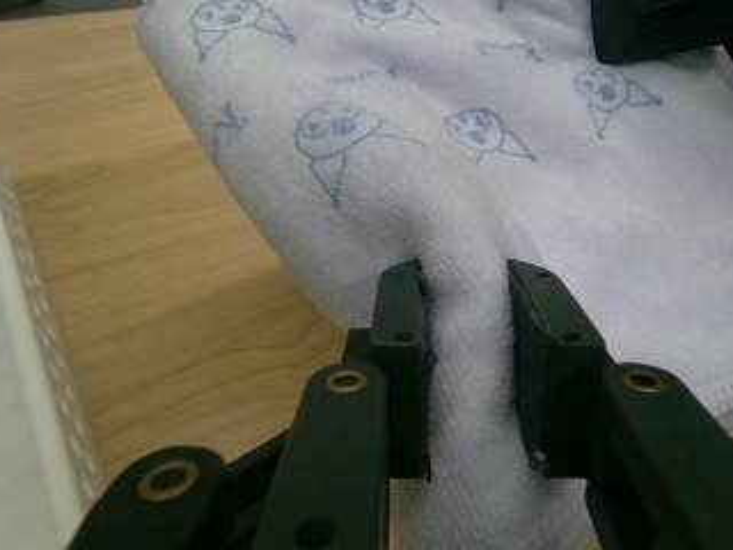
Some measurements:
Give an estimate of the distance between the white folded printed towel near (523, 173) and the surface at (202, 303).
6.6 inches
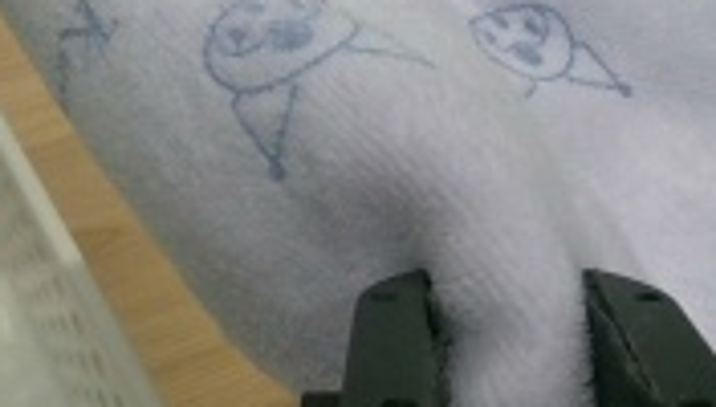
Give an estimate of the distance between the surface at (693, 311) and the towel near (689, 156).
1.2 inches
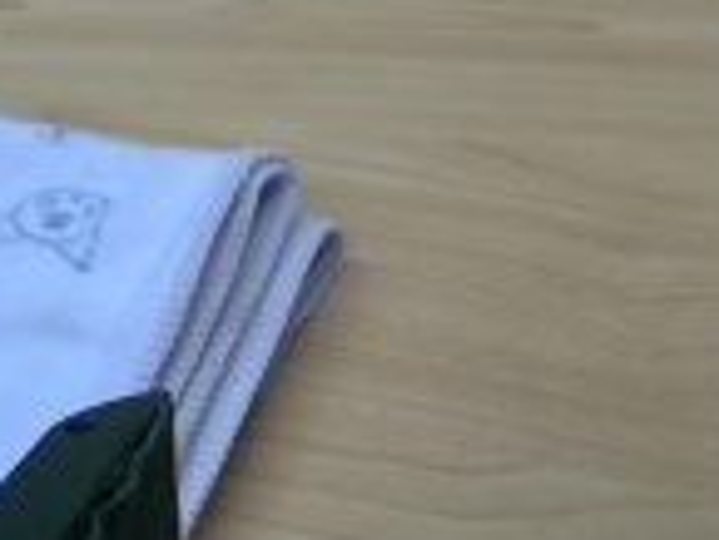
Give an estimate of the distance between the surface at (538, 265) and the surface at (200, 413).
3.2 inches
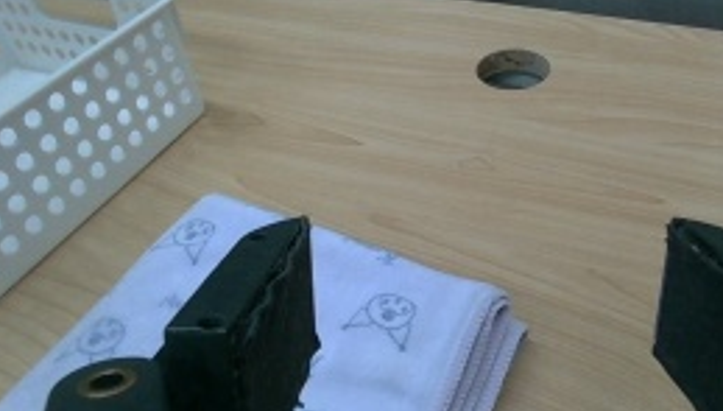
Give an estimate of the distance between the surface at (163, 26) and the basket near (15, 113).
3.8 inches
